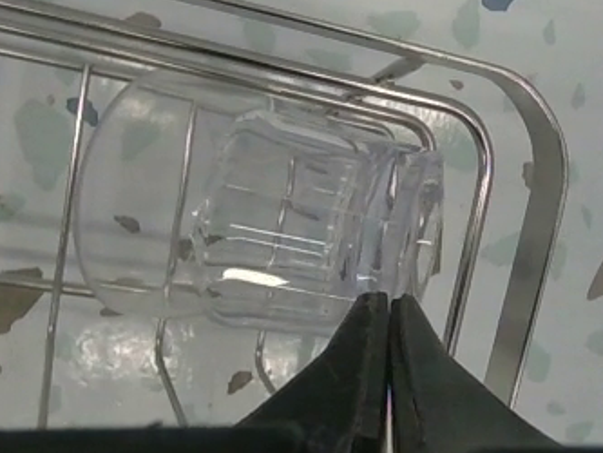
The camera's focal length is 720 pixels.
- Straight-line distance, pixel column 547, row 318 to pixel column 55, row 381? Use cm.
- approximately 17.5 centimeters
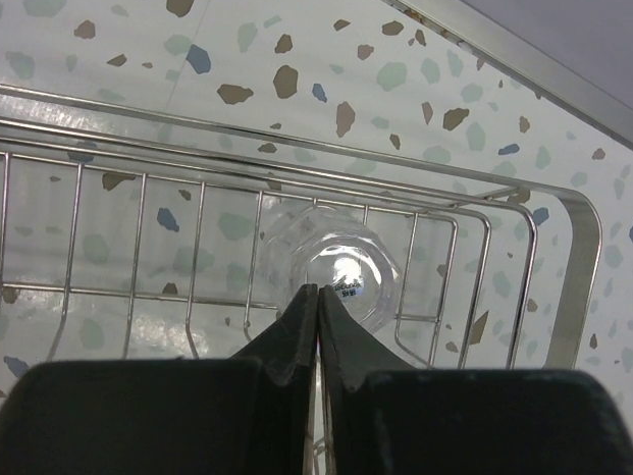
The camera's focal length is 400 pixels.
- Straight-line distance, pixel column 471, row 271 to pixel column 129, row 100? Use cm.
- approximately 23.9 centimeters
